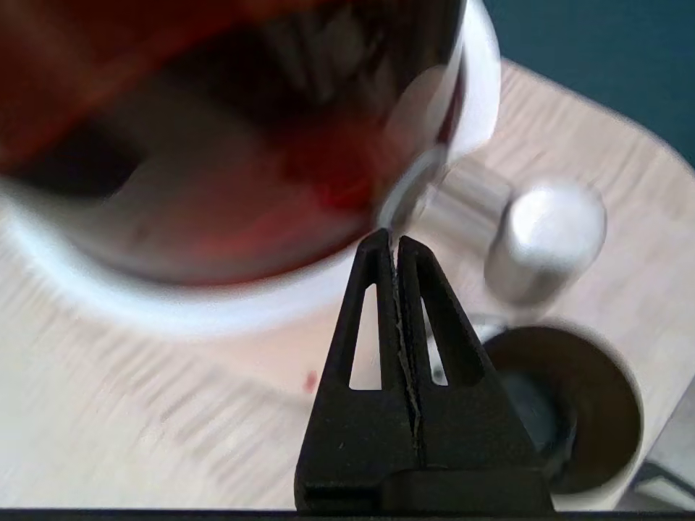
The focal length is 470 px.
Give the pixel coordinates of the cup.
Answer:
[600, 412]

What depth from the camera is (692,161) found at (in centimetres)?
73.3

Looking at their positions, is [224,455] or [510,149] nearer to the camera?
[224,455]

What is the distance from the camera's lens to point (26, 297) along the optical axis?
1.481ft

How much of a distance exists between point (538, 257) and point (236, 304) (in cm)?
8.6

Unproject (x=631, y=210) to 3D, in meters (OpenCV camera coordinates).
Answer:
(0.242, -0.043, 0.401)

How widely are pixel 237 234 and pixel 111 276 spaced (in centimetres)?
5.5

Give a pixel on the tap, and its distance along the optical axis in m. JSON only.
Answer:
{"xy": [545, 239], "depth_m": 0.118}

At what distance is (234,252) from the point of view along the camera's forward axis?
0.434 ft

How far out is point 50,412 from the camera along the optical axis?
1.311 ft

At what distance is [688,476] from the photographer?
90.8 centimetres

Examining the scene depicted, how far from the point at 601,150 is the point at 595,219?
0.365 m

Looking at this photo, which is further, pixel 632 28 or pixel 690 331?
pixel 632 28

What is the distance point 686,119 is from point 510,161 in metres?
0.536

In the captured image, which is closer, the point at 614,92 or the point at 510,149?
the point at 510,149

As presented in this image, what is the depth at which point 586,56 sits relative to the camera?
0.839 metres

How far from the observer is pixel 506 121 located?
1.485 ft

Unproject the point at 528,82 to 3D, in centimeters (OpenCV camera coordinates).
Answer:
(17.9, -17.7, 46.9)

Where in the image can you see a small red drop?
(310, 379)

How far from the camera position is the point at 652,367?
34.9cm
